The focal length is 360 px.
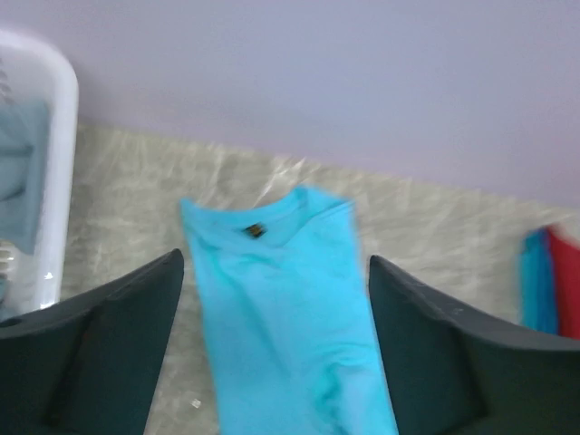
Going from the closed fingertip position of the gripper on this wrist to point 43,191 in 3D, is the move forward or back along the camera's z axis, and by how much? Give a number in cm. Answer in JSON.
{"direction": "forward", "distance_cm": 9.7}

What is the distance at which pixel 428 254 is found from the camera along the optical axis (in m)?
0.52

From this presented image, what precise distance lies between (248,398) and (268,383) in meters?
0.02

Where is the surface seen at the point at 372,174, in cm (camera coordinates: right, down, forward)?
(12.0, -6.5, 50.8)

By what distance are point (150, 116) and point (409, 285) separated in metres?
0.33

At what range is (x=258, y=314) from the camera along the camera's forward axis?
0.37 metres

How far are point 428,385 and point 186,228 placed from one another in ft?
1.02

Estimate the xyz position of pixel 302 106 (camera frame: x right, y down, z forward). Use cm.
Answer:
(1.3, -11.3, 35.2)

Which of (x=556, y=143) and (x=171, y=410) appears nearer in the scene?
(x=171, y=410)

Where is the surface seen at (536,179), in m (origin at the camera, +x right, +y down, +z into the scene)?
(0.402, -0.065, 0.569)

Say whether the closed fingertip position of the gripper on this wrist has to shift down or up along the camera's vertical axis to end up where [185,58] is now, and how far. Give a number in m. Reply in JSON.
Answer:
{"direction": "up", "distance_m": 0.147}

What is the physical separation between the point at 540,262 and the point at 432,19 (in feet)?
1.64

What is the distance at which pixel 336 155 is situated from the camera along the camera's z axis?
457 mm

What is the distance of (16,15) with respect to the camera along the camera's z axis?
239mm

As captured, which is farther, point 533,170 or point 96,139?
point 533,170

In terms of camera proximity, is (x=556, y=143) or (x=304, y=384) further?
(x=556, y=143)

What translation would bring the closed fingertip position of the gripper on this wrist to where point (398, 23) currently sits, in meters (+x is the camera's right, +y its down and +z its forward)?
(0.084, -0.159, 0.103)

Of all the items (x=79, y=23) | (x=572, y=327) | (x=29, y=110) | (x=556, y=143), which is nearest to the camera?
(x=79, y=23)

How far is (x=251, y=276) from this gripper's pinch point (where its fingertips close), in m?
0.23

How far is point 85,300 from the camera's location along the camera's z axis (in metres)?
0.09

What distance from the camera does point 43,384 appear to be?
0.218 feet

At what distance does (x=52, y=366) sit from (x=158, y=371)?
6.0 cm

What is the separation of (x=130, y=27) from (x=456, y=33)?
0.24 metres

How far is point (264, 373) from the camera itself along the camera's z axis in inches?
14.37

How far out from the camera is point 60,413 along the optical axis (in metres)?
0.07

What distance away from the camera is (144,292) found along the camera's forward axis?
0.11 metres

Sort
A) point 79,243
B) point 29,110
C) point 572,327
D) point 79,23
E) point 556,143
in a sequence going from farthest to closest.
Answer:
point 572,327
point 556,143
point 79,243
point 29,110
point 79,23
